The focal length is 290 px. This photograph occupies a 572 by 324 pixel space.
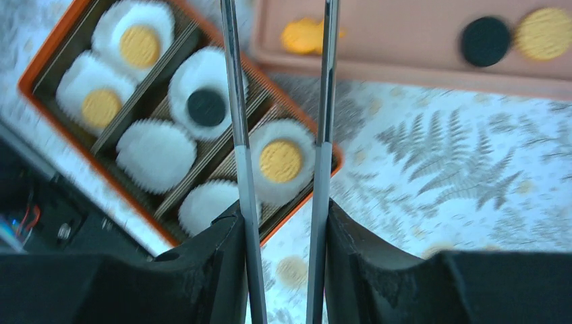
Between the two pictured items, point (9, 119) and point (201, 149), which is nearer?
point (201, 149)

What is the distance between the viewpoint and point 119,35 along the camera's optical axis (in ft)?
1.144

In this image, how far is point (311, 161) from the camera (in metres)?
0.329

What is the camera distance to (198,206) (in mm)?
357

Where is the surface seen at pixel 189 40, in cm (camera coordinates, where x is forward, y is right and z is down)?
(30.8, -10.6, -13.3)

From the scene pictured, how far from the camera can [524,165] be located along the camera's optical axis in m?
0.311

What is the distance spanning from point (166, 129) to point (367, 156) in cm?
23.7

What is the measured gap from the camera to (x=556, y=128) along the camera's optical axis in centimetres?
30.3

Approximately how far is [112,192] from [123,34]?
199 millimetres

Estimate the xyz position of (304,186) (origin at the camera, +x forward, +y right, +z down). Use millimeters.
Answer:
(320, 17, 23)

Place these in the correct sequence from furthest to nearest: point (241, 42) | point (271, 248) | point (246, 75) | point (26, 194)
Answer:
point (26, 194) → point (241, 42) → point (246, 75) → point (271, 248)

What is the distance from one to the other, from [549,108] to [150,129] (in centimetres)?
44.2

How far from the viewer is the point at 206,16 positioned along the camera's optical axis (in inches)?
13.46

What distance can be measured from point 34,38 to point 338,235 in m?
0.489

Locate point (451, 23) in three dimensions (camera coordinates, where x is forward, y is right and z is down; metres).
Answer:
(0.290, 0.164, -0.143)

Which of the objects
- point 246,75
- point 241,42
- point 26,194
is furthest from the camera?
point 26,194

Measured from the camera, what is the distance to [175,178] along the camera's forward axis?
1.154ft

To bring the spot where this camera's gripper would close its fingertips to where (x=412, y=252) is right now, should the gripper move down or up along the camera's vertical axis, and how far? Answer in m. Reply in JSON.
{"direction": "down", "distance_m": 0.083}

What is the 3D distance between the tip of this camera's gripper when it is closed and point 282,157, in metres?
0.182

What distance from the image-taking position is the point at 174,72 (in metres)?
0.331

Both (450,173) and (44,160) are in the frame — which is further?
(44,160)

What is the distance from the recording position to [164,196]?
352mm

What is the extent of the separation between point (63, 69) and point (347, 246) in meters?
0.414

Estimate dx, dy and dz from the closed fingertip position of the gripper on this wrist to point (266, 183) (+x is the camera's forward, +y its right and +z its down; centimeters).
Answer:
(19.2, -2.6, 0.3)

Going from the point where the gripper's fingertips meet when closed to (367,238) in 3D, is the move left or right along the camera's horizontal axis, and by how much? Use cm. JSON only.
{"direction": "right", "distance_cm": 2.2}

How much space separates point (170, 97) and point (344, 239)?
31.2 centimetres

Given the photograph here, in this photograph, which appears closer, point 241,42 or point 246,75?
point 246,75
